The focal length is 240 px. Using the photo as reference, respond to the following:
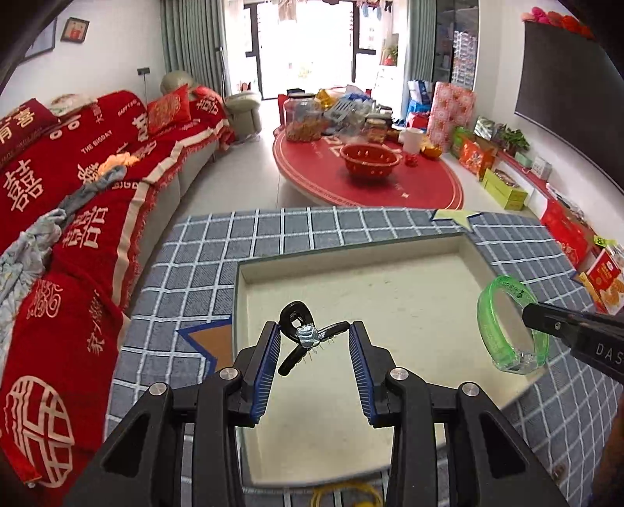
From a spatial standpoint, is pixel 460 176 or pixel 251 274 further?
pixel 460 176

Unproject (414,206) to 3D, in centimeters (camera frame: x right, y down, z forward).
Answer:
(26.1, -16.0, 58.0)

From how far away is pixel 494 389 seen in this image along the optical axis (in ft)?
0.55

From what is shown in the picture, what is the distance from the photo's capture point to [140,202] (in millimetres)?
748

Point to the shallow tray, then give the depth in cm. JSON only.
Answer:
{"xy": [353, 254], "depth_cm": 26.3}

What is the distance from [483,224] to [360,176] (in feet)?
1.27

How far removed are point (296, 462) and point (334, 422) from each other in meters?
0.05

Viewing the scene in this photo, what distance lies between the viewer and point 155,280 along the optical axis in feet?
0.88

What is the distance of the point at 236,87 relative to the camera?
9.552ft

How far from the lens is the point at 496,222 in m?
0.35

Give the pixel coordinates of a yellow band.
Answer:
[345, 495]

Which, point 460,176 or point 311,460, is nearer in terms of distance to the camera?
point 311,460

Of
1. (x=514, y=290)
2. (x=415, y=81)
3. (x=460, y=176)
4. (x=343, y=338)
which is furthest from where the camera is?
(x=415, y=81)

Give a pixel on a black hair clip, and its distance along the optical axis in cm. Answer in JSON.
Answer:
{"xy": [306, 335], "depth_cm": 11.6}

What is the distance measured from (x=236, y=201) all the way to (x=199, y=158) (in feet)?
1.46

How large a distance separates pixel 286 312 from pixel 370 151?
733 millimetres

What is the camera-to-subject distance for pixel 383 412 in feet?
0.20

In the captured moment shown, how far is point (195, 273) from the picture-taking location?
28.1 centimetres

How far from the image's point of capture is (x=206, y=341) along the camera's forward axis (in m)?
0.22

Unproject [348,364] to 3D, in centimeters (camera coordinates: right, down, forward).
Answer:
(3.0, 8.6, 20.0)
